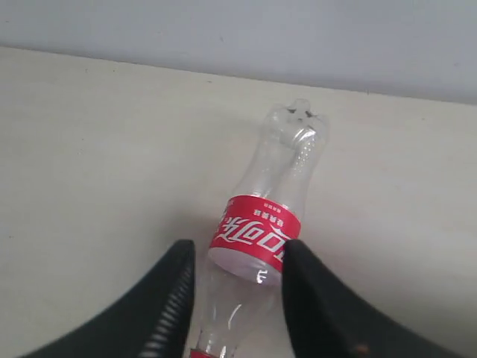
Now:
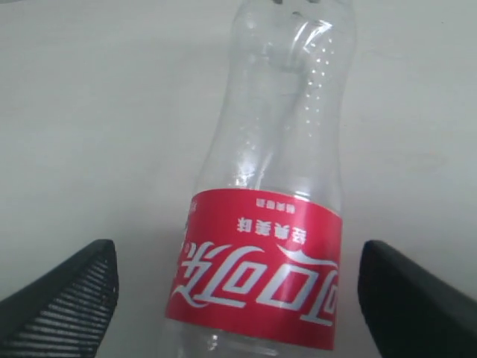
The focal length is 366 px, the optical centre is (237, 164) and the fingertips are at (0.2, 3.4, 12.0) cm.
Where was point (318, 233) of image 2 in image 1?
[288, 225]
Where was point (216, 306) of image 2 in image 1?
[239, 242]
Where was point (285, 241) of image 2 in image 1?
[273, 223]
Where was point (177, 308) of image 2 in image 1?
[219, 243]
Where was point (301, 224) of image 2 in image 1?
[282, 218]
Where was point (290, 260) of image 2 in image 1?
[274, 231]
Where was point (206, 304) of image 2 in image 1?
[234, 241]
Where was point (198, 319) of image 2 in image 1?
[230, 246]
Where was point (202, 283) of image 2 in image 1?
[233, 233]
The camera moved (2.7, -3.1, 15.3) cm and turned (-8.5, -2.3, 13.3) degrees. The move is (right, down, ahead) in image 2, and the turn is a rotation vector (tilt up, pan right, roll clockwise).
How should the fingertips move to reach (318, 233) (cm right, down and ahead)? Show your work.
In image 1: (288, 225)
Lens distortion: small
Corrected for the turn = (288, 225) rotated by (8.5, 2.3, -13.3) degrees = (309, 156)
Disparity in y = 156 - 233 = -77 px
Pixels from centre = 156 - 164 = -8 px
Depth = (focal length * move down - pixels from centre * move ahead) / disparity = (366 * (-3.1) - (-8) * 15.3) / (-77) = (-1134.6 - (-122.4)) / (-77) = -1012.2 / (-77) = 13.1 cm
Right of the camera = (x - centre x) * depth / focal length = (318 - 237) * 13.1 / 366 = 2.9 cm
Down from the camera = (y - centre y) * depth / focal length = (233 - 164) * 13.1 / 366 = 2.5 cm
From the fingertips = (right, down, depth) - fingertips = (2.9, 2.5, 13.1) - (0.2, 3.4, 12.0) = (2.7, -0.9, 1.1) cm
Would closing now pinch that exact spot? maybe
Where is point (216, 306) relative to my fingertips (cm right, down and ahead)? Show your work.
In image 1: (239, 242)
Lens distortion: small
Corrected for the turn = (239, 242) rotated by (8.5, 2.3, -13.3) degrees = (265, 183)
Disparity in y = 183 - 306 = -123 px
Pixels from centre = 183 - 164 = 19 px
Depth = (focal length * move down - pixels from centre * move ahead) / disparity = (366 * (-3.1) - 19 * 15.3) / (-123) = (-1134.6 - 290.7) / (-123) = -1425.3 / (-123) = 11.6 cm
Right of the camera = (x - centre x) * depth / focal length = (216 - 237) * 11.6 / 366 = -0.7 cm
Down from the camera = (y - centre y) * depth / focal length = (306 - 164) * 11.6 / 366 = 4.5 cm
From the fingertips = (right, down, depth) - fingertips = (-0.7, 4.5, 11.6) - (0.2, 3.4, 12.0) = (-0.9, 1.1, -0.4) cm
Would closing now pinch that exact spot? yes
